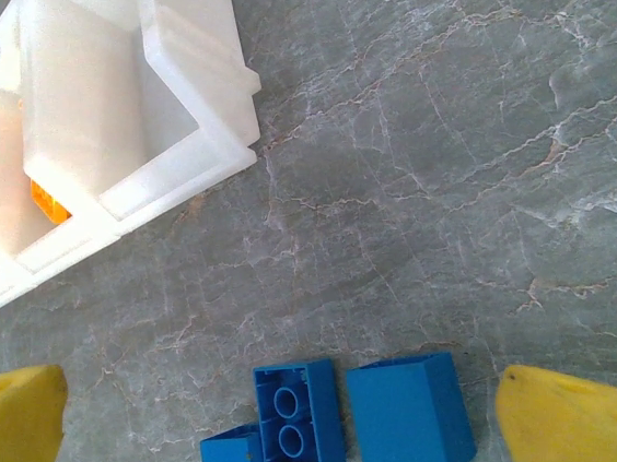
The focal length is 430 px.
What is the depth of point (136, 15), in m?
0.321
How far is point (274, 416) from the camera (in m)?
0.197
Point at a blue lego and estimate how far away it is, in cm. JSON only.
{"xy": [411, 419], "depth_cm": 14.5}
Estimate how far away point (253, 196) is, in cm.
24.4
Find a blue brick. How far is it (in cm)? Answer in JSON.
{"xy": [231, 455], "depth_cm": 19.2}
